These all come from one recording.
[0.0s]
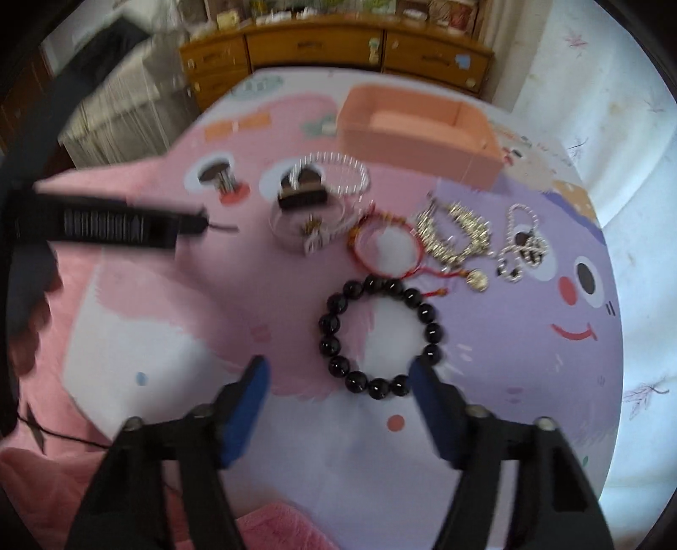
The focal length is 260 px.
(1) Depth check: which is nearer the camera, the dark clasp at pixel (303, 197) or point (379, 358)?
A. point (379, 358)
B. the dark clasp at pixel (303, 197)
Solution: A
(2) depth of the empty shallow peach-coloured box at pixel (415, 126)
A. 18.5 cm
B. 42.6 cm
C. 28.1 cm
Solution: C
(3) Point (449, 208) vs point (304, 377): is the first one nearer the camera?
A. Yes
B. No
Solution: B
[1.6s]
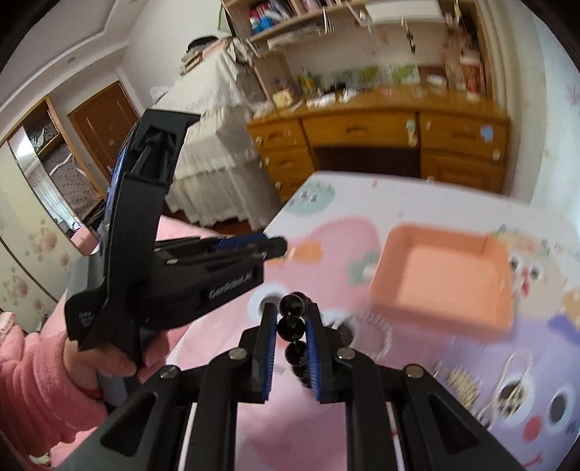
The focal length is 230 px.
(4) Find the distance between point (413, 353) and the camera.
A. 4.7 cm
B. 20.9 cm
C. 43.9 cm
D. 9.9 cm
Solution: B
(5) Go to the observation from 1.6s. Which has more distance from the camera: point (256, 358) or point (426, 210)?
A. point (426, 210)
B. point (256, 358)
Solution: A
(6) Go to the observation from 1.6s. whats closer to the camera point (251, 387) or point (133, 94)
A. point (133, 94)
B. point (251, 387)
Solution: B
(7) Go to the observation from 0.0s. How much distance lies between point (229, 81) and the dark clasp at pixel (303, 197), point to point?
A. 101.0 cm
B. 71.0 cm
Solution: A
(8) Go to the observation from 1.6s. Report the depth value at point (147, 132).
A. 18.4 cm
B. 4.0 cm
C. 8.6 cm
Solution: C
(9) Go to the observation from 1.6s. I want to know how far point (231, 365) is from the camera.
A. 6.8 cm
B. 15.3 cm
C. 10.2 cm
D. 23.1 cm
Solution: A
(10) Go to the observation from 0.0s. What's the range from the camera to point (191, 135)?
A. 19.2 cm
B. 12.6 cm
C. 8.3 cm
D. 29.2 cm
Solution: D
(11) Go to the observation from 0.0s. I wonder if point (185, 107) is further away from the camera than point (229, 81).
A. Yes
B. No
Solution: A
